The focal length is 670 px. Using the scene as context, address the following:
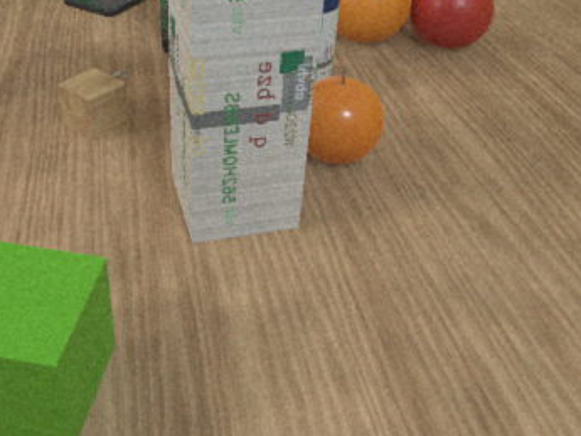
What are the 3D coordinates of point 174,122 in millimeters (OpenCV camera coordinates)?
(-73, -61, 415)

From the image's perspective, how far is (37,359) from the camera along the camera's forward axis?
0.263 metres

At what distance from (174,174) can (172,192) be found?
0.042 feet

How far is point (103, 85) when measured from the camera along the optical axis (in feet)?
1.555

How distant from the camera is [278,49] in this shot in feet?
1.114

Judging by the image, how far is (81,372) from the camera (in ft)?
0.972

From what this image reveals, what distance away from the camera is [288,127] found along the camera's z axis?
37.4 centimetres

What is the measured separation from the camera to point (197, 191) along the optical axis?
38.3 cm

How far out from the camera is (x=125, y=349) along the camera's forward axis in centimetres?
34.6

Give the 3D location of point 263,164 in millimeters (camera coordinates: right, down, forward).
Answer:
(-16, -31, 385)

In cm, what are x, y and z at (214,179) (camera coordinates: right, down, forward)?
(-4.4, -2.2, 38.1)

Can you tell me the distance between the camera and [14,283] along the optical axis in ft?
0.952

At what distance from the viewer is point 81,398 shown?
30.2 centimetres
